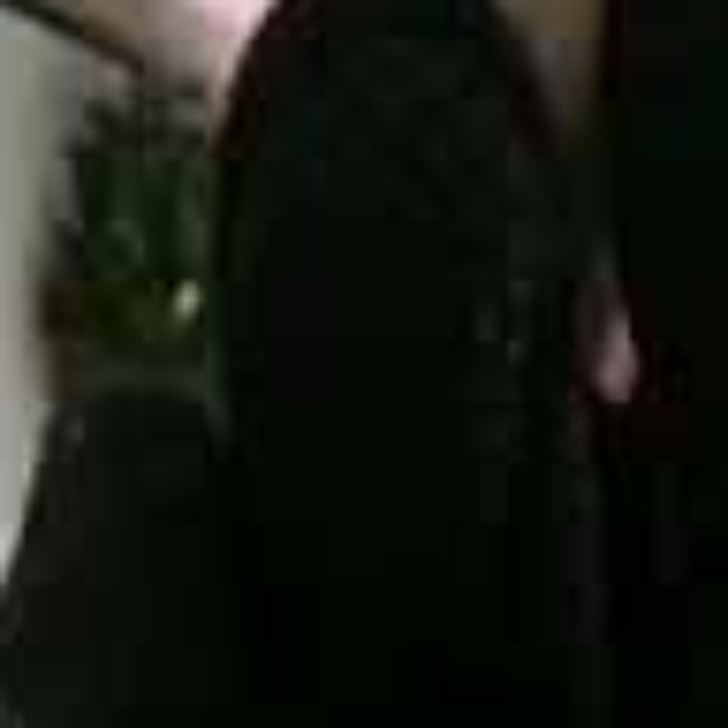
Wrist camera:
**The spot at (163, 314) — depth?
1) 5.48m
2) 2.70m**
2) 2.70m

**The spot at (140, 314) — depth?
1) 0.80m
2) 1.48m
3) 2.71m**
3) 2.71m

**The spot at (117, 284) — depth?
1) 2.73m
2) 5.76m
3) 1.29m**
1) 2.73m

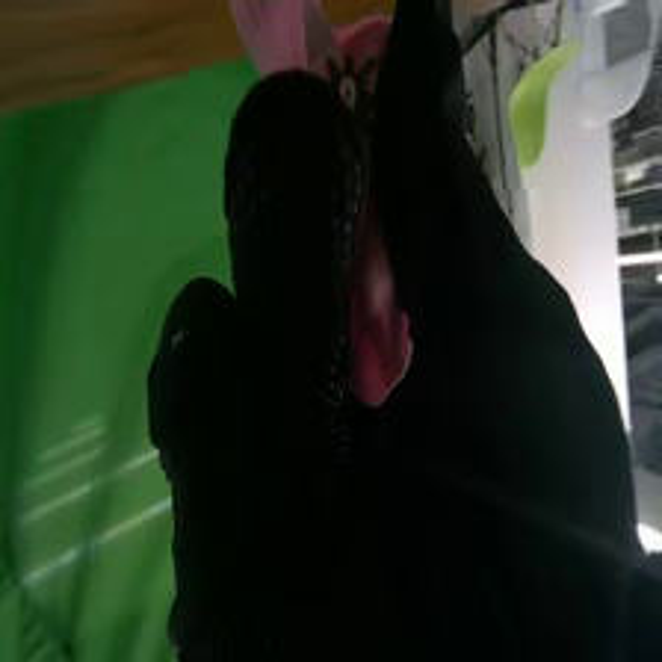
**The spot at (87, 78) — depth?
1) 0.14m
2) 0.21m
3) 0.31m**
3) 0.31m

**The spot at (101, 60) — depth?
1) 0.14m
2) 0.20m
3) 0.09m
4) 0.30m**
4) 0.30m

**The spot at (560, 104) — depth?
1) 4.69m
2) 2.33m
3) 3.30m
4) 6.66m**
2) 2.33m

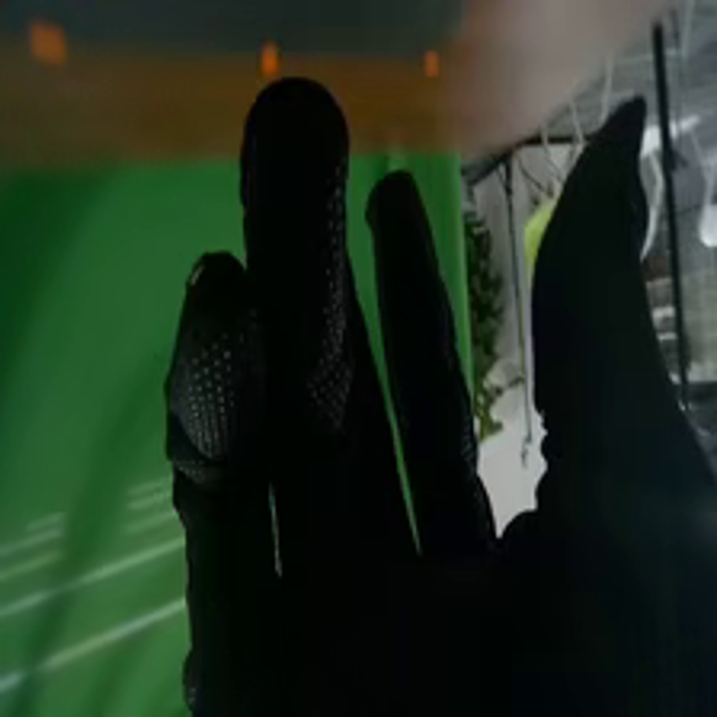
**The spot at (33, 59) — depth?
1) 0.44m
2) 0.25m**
2) 0.25m

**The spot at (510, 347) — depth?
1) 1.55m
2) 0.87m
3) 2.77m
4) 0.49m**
3) 2.77m

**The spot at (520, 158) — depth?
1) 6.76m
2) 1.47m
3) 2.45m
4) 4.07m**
3) 2.45m

